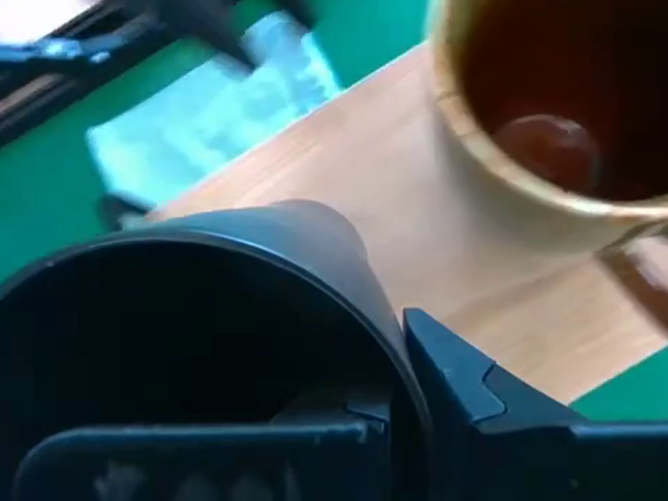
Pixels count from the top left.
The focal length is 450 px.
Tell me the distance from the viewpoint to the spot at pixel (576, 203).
0.105 m.

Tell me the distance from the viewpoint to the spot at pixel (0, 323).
0.089 m.

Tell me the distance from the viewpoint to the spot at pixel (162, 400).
0.133 m.

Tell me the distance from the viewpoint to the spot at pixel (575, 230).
0.123 m.

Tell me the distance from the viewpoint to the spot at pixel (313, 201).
0.233 m.

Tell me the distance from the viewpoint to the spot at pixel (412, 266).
0.214 m.

